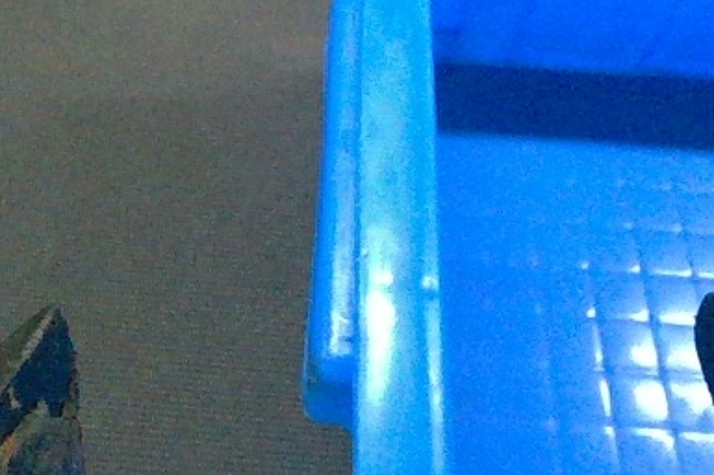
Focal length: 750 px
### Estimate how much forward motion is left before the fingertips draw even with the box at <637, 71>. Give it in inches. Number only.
10.4

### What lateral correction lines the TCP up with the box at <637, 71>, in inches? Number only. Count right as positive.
+5.9

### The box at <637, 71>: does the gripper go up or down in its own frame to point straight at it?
down

